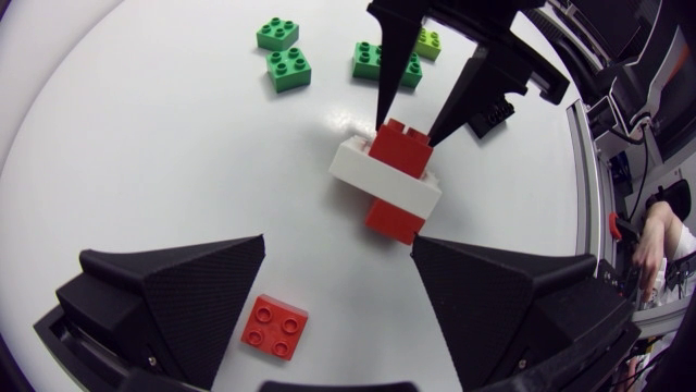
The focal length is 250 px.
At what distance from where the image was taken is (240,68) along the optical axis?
20.6cm

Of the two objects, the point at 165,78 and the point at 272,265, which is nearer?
the point at 272,265

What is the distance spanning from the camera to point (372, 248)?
16.2 cm

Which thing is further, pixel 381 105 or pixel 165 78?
pixel 165 78

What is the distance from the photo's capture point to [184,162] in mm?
166

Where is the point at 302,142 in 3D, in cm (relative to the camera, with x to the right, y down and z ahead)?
(-2.5, -2.6, 18.4)

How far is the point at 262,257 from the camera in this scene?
10.8 centimetres

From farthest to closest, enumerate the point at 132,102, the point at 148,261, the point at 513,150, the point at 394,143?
the point at 513,150
the point at 132,102
the point at 394,143
the point at 148,261

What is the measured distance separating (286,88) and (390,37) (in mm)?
110

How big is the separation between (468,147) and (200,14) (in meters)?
0.36

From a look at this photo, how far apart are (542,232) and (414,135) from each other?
0.633ft

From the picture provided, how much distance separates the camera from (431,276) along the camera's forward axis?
9.0 centimetres

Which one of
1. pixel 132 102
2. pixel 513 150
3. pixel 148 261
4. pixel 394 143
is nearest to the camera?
pixel 148 261

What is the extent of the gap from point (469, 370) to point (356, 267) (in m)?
0.11

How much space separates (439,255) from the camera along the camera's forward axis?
84 mm

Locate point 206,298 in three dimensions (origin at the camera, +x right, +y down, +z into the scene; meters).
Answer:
(-0.039, 0.037, 0.061)

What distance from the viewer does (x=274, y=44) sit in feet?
0.68

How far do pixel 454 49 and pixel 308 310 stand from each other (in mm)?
326

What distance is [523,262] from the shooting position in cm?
4.9

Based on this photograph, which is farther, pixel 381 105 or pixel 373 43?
pixel 373 43

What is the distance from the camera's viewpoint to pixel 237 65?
8.14 inches

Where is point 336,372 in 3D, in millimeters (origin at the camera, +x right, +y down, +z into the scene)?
(0, 130, 127)

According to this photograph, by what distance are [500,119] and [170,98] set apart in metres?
0.32
